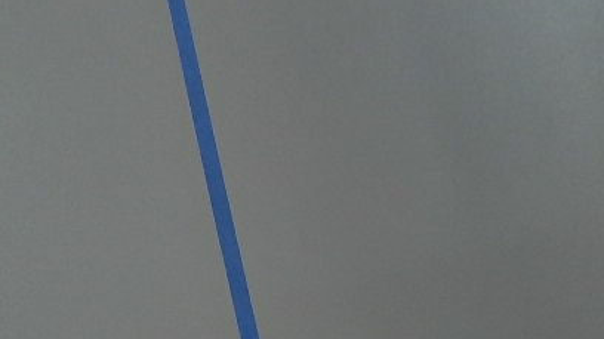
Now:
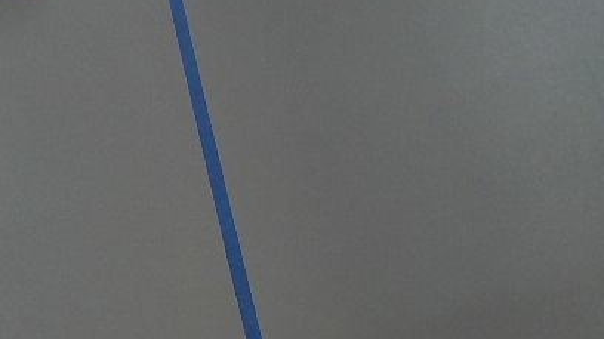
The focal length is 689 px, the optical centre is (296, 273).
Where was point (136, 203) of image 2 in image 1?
[102, 121]
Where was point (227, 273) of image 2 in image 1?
[206, 205]
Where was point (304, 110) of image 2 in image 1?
[299, 10]
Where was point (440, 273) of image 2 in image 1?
[454, 208]
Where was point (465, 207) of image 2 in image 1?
[486, 131]
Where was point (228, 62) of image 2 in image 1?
out of view
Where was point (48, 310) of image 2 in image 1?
[0, 245]
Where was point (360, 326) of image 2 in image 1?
[359, 269]
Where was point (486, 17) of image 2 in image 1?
out of view
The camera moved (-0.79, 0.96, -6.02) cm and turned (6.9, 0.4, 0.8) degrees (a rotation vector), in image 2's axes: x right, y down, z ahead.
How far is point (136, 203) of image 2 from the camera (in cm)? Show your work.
Same point in image 1: (102, 121)
Lens distortion: small
Without the rotation = (102, 121) rotated by (-6.9, -0.4, -0.8) degrees = (99, 209)
Parallax in x = 99 - 136 = -37 px
Pixels from centre = 99 - 296 = -197 px
Depth = (focal length · move right - pixels from centre · move ahead) / parallax = (689 · (-0.79) - (-197) · (-6.02)) / (-37) = (-544.31 - 1185.94) / (-37) = -1730.25 / (-37) = 46.8 cm
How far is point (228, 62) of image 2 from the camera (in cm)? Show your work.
Same point in image 1: out of view, so can't triangulate
Estimated depth ≈ 49.8 cm
